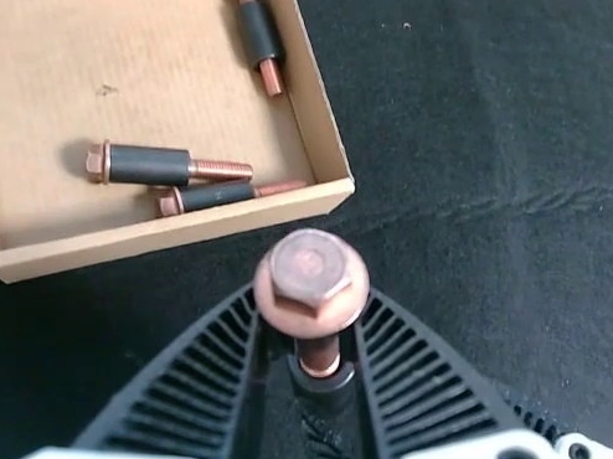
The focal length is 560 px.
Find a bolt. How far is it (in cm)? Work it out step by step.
Position in the image: (313, 278)
Endpoints: (277, 329), (364, 263)
Size in the image = √((364 - 277)² + (329 - 263)²) = 109 px
Actual size ≈ 2.1 cm
Depth = focal length × actual size / size in the image = 560 × 2.1 / 109 = 10.8 cm
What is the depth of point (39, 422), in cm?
22.3
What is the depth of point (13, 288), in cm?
24.0
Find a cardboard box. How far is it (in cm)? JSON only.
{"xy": [139, 58], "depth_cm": 30.3}
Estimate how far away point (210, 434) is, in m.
0.084
